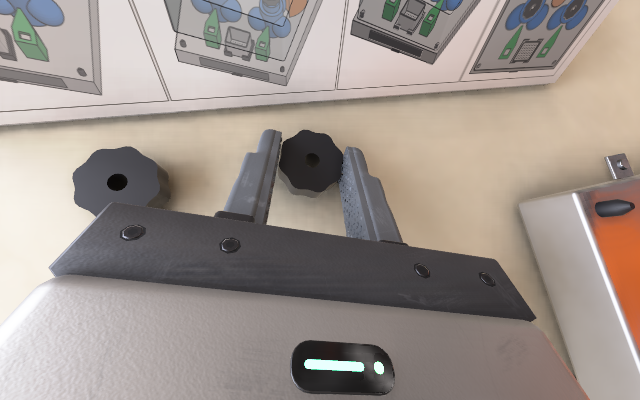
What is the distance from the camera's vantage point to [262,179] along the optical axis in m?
0.102

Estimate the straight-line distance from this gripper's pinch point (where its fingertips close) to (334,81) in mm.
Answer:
53

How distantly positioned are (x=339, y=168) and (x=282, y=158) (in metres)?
0.033

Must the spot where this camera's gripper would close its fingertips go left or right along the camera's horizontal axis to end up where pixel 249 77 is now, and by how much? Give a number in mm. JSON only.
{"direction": "left", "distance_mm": 36}

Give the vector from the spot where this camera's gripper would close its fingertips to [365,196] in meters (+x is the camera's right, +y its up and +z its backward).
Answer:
(0.026, -0.026, 0.038)

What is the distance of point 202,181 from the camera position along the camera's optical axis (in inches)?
5.83

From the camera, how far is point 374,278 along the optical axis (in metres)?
0.062

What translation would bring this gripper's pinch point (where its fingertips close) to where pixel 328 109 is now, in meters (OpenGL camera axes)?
(0.011, 0.036, -0.026)

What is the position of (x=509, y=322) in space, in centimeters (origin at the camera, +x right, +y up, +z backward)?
(4.7, -3.0, -6.1)

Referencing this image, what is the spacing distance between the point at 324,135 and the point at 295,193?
38 millimetres

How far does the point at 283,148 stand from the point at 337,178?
0.113ft

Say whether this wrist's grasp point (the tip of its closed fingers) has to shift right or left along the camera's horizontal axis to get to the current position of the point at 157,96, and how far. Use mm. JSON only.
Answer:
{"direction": "left", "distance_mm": 85}

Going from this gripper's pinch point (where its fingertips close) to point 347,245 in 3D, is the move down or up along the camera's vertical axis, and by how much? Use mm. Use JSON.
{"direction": "down", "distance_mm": 40}

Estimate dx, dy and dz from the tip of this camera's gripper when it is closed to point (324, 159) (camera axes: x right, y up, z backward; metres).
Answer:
(0.008, -0.005, 0.008)

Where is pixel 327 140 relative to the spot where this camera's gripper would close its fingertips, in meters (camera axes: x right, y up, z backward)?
(0.010, 0.007, 0.005)

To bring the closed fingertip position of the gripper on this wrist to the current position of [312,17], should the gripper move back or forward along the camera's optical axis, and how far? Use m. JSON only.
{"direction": "back", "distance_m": 0.018}

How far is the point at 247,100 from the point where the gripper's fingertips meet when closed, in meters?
0.053

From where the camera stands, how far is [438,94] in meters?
0.199

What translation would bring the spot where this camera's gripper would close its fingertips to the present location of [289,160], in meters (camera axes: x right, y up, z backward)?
(-0.012, -0.006, 0.012)

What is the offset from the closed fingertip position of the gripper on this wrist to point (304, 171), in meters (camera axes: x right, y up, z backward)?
(-0.003, -0.012, 0.012)
